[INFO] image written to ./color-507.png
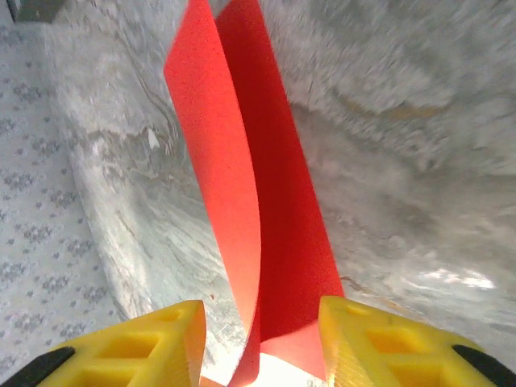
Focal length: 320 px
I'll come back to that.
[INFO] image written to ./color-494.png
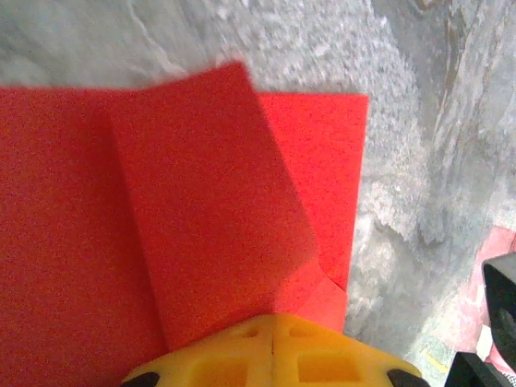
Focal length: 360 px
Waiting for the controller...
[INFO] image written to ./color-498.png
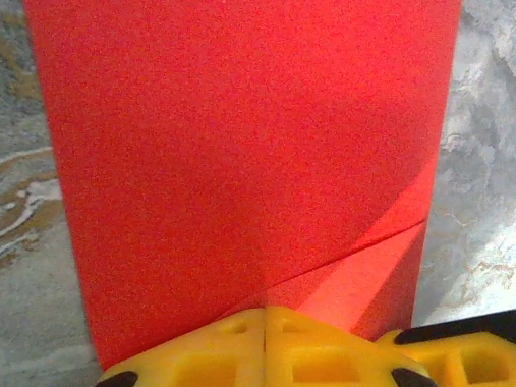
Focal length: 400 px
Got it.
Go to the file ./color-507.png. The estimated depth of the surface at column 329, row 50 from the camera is eleven centimetres.
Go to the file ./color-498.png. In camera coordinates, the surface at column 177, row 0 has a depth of six centimetres.
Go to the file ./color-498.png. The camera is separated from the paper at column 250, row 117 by eight centimetres.
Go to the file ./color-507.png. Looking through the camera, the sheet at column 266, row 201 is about sixteen centimetres away.
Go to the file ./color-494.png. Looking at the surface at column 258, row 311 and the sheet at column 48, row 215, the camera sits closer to the sheet at column 48, row 215.
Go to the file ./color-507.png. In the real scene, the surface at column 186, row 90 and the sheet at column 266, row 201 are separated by nine centimetres, point to point.
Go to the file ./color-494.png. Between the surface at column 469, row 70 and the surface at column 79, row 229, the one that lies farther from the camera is the surface at column 469, row 70.
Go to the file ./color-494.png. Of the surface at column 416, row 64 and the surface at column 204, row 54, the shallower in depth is the surface at column 204, row 54.
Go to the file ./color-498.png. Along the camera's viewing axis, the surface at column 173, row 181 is seven centimetres out.
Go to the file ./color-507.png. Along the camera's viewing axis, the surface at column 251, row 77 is fourteen centimetres out.
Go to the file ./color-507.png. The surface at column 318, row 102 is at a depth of twelve centimetres.
